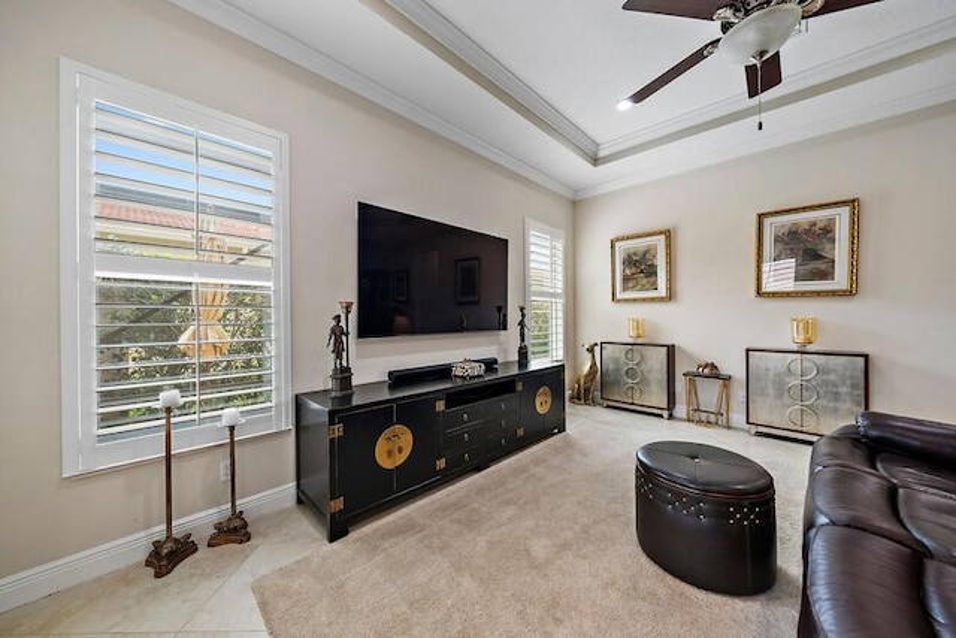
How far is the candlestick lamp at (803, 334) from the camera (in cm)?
355.5
